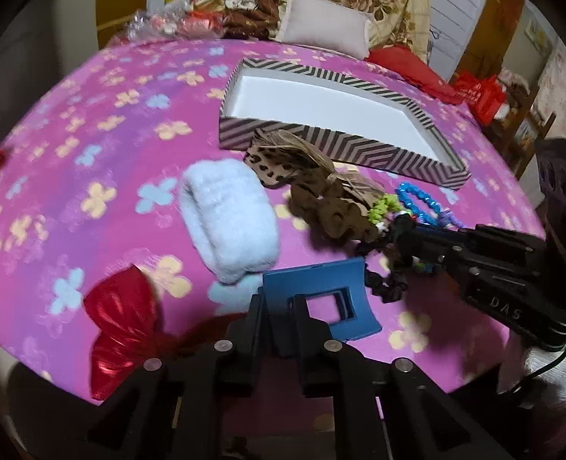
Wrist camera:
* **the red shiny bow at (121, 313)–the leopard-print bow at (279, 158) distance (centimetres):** 16.8
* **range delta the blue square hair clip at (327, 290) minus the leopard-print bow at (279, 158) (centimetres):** -6.8
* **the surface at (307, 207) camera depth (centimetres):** 16.7
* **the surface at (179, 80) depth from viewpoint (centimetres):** 29.3
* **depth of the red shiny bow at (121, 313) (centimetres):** 10.2
